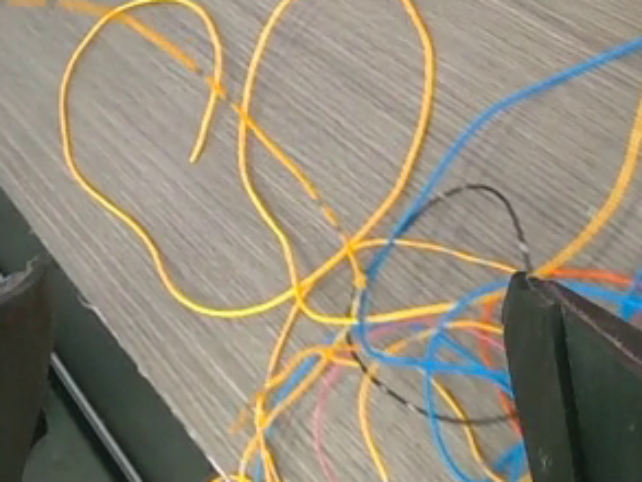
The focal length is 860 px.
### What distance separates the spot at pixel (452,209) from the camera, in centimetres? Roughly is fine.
34 cm

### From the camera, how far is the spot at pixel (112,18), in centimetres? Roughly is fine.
47 cm

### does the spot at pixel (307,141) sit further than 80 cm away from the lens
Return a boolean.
false

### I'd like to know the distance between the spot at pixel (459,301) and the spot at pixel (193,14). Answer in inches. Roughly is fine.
8 in

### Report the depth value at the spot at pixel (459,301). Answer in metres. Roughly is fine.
0.33 m

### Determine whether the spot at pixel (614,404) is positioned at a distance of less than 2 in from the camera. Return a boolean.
false

